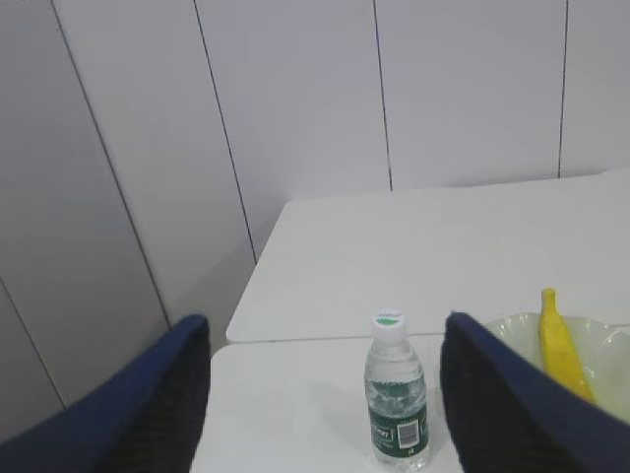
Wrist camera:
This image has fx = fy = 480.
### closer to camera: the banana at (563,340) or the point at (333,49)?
The banana at (563,340).

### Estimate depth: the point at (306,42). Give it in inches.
Roughly 43 inches.

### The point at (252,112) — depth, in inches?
Roughly 47 inches.

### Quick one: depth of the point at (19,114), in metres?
Roughly 1.04 metres.

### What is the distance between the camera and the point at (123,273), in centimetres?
Roughly 133 centimetres.

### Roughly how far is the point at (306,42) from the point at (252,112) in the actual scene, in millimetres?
Roughly 211 millimetres.

